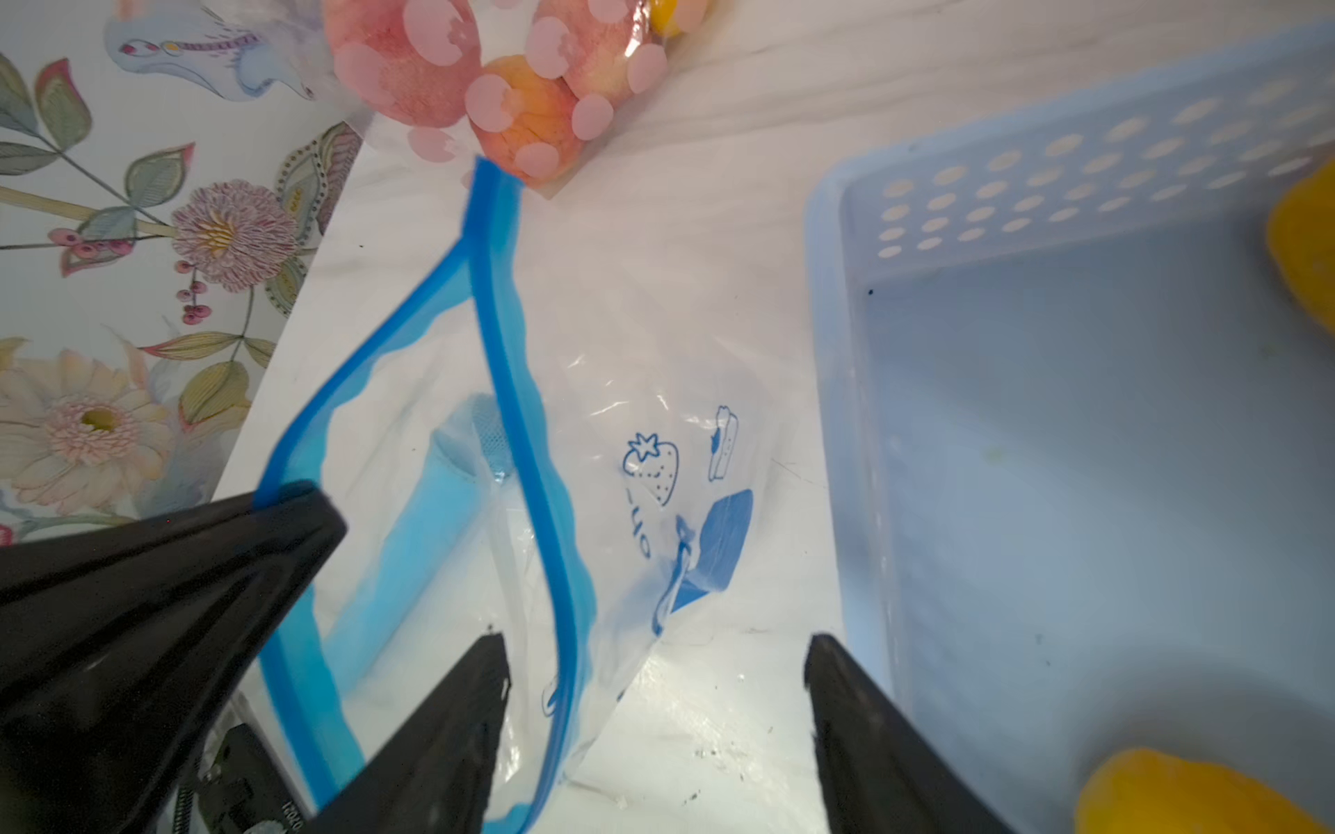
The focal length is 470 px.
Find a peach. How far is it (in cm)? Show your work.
Pixel: (405, 47)
Edges: (334, 63), (480, 63)
Size in pixels = 480 - 334 = 146 px
Real size ~ 6.1 cm
Depth = focal length * real size / size in pixels = 470 * 6.1 / 146 = 19.6 cm
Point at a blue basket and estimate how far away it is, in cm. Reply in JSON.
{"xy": [1078, 366], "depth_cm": 17.6}
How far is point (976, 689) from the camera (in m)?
0.178
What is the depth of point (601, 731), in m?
0.241
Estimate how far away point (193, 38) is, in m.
0.341
